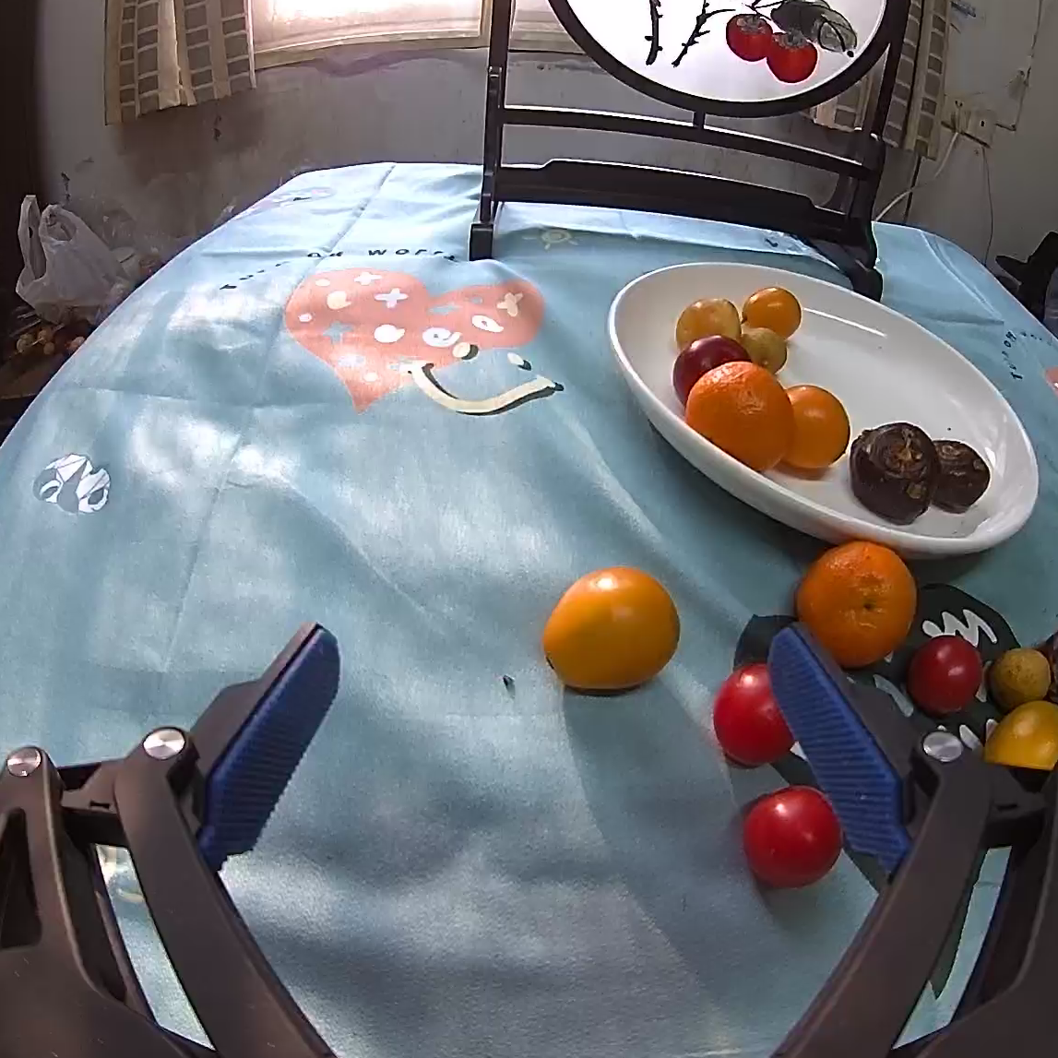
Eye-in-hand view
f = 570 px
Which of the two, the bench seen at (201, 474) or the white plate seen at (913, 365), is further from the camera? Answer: the white plate
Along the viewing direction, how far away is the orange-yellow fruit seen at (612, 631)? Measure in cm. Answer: about 15.9 cm
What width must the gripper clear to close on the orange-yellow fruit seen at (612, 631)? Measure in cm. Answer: about 4.2 cm
